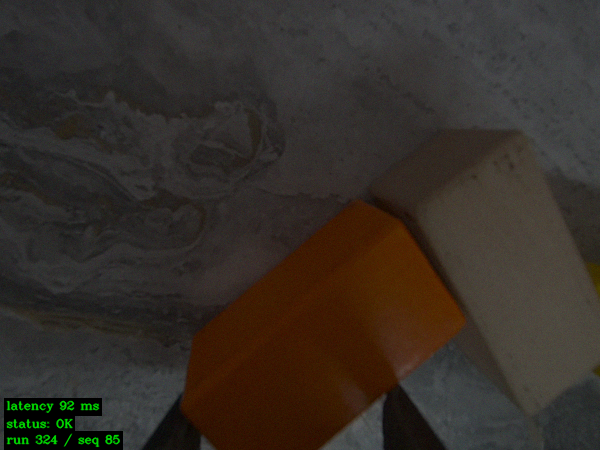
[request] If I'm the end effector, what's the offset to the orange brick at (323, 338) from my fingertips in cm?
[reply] right: 0.6, up: 2.9, back: 0.8
